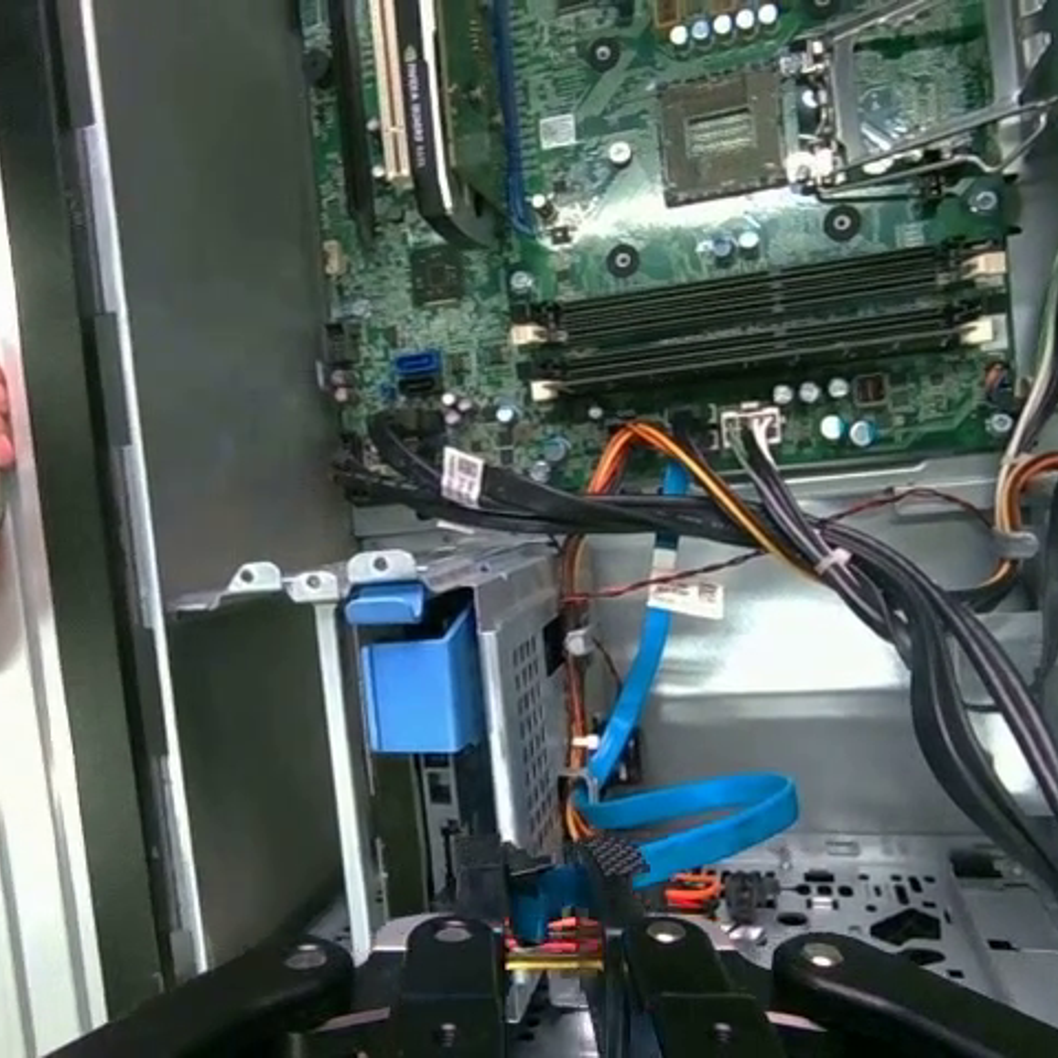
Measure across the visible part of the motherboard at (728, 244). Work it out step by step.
True span ≈ 24.4 cm
Opposite edges: (325, 244), (1006, 244)
Span in pixels = 1006 - 325 = 681 px
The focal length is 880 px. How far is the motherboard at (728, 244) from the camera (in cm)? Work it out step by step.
Depth = focal length * true span / span in pixels = 880 * 24.4 / 681 = 31.5 cm
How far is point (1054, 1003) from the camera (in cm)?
22.7
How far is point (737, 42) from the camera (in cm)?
30.3
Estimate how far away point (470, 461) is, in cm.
26.6
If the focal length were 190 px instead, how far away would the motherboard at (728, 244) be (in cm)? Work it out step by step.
Depth = focal length * true span / span in pixels = 190 * 24.4 / 681 = 6.8 cm
